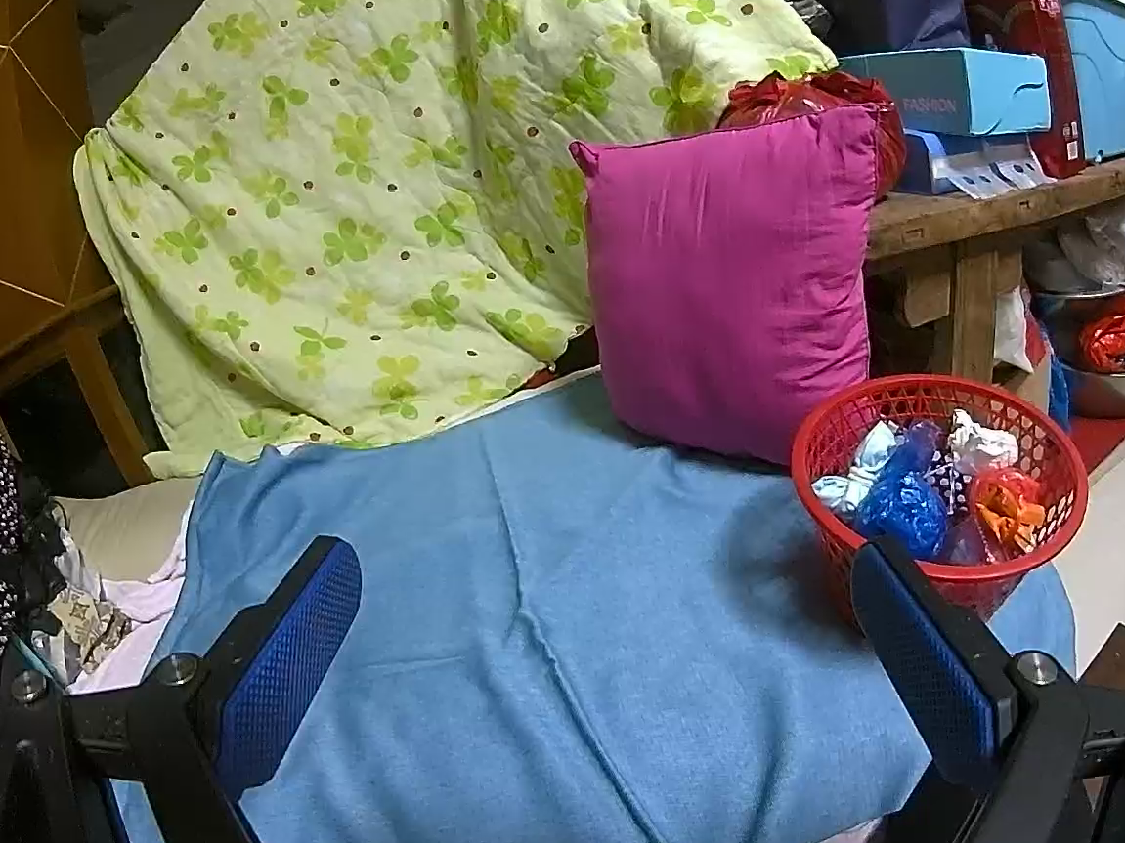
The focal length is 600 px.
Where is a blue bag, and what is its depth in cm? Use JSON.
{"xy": [900, 505], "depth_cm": 35.2}
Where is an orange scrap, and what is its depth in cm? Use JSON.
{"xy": [1004, 497], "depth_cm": 34.5}
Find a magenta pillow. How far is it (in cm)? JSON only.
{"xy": [723, 277], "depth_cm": 56.3}
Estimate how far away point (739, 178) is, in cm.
53.7
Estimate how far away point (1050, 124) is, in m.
0.627
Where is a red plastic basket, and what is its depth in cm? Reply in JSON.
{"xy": [843, 429], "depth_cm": 48.9}
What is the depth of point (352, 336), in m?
1.083
